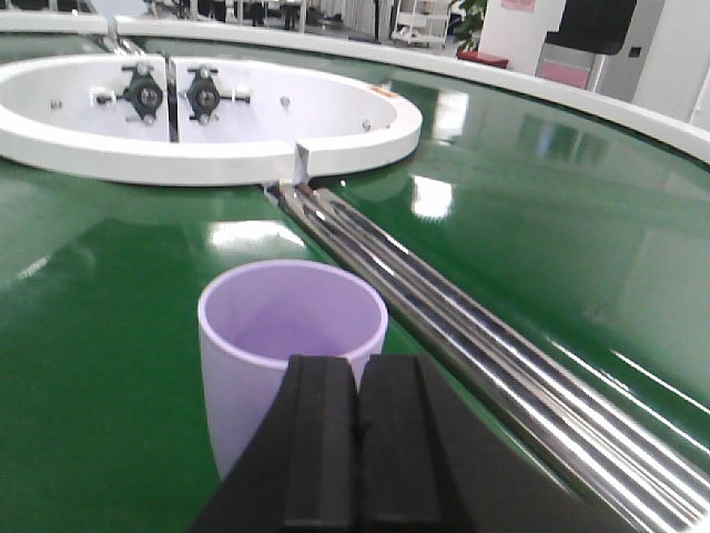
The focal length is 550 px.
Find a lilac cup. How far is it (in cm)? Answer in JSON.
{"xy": [291, 339], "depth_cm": 27.4}
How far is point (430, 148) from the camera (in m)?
0.843
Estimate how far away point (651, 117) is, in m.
1.077
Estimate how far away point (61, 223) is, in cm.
48.8
